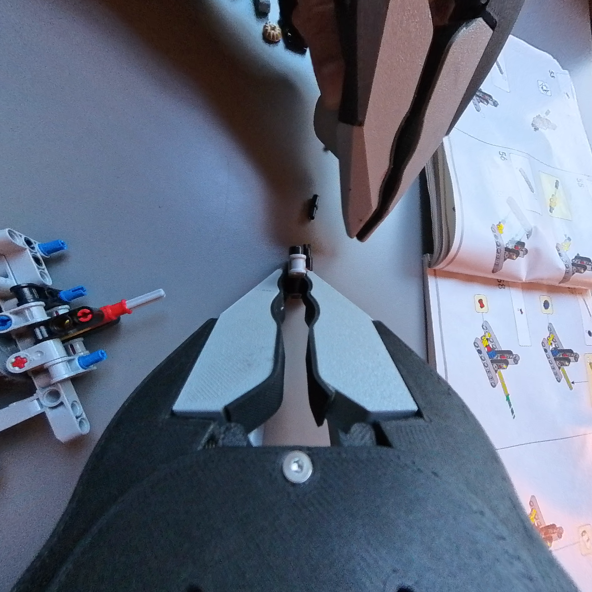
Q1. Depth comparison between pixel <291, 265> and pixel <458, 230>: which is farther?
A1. pixel <458, 230>

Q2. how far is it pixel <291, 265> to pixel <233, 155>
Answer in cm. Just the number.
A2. 9.3

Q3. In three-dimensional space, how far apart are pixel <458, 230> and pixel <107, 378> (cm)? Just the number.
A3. 22.2

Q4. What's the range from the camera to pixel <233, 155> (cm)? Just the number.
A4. 15.5

